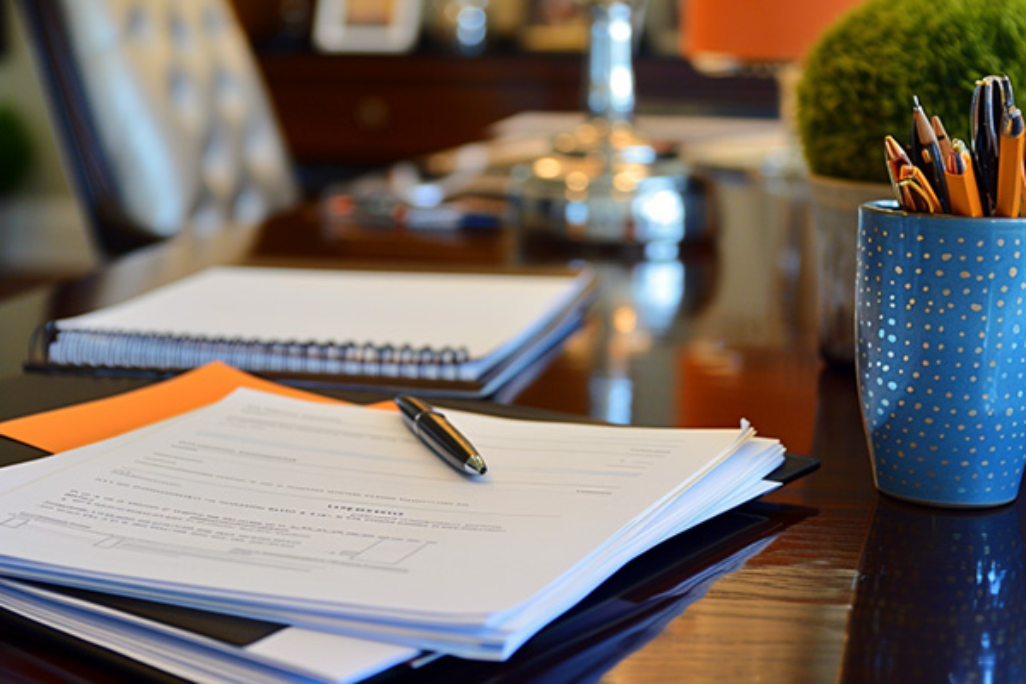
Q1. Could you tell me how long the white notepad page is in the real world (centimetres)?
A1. close to 28.2 centimeters

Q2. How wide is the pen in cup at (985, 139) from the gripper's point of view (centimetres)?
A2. I'd put it at 1.0 centimeters.

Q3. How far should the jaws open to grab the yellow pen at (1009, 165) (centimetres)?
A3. roughly 0.9 centimeters

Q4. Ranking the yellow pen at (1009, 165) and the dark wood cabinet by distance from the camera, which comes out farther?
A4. It's the dark wood cabinet.

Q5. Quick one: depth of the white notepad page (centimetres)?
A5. 105.6 centimeters or so.

